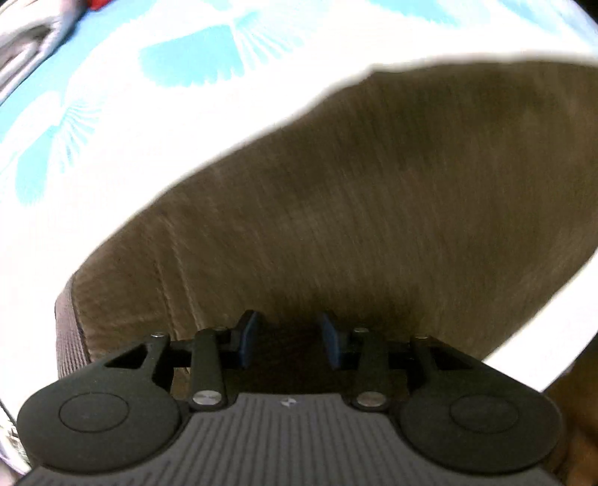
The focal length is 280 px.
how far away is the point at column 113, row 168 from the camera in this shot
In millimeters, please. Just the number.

246

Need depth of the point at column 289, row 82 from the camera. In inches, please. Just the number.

9.5

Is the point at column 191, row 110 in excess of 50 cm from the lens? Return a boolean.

false

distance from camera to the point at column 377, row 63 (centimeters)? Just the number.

23.6

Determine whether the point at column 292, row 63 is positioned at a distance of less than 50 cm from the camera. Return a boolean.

true

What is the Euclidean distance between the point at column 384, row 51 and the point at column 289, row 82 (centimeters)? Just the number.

11.9

